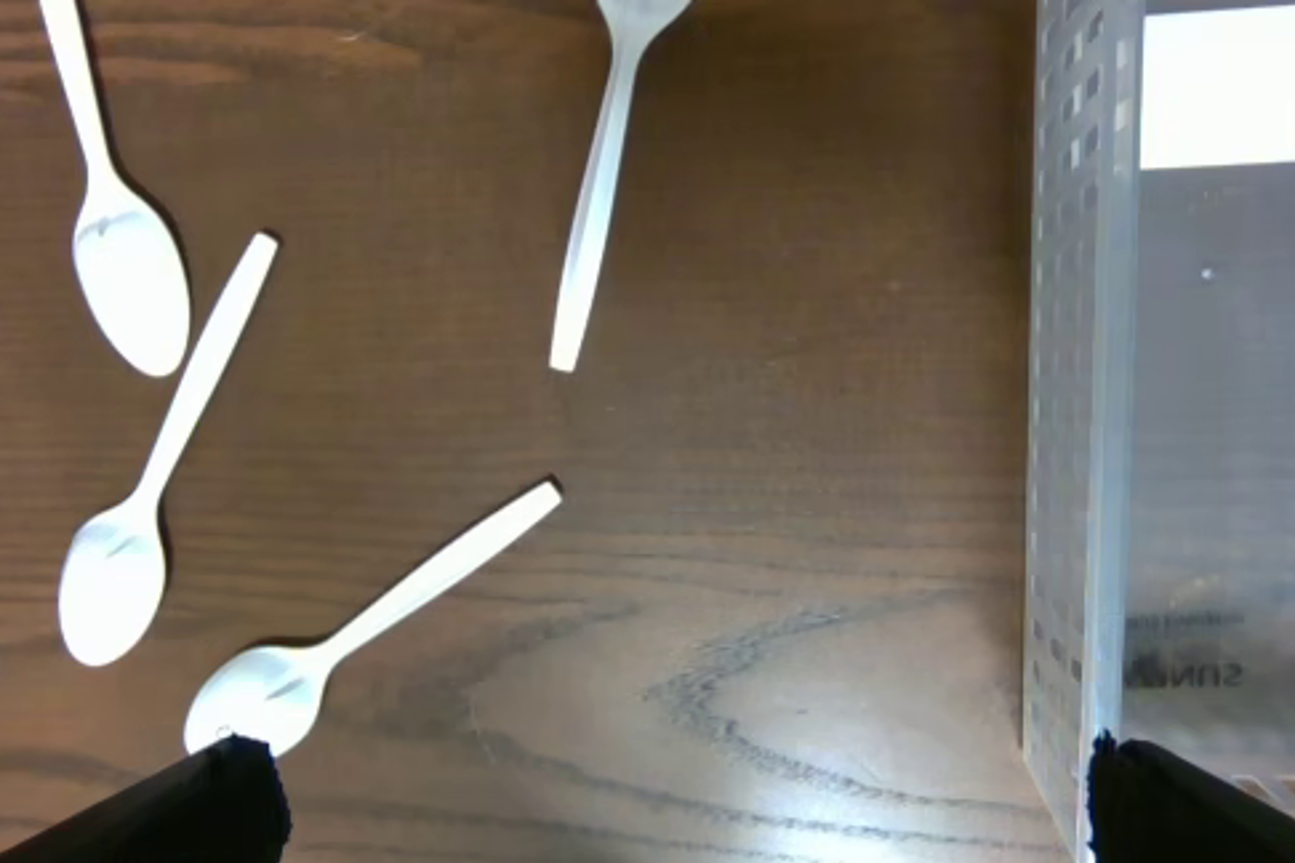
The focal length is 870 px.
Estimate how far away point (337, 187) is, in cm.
28.7
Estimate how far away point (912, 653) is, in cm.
28.6
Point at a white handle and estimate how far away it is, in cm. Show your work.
Location: (233, 307)
Edges: (141, 493), (269, 238)
Span in pixels = √((269 − 141)² + (493 − 238)²) = 285 px
Physical span ≈ 10.1 cm
Depth = focal length × physical span / span in pixels = 870 × 10.1 / 285 = 30.8 cm
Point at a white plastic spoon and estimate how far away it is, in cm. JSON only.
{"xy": [131, 278], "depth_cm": 29.3}
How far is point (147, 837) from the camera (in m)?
0.074
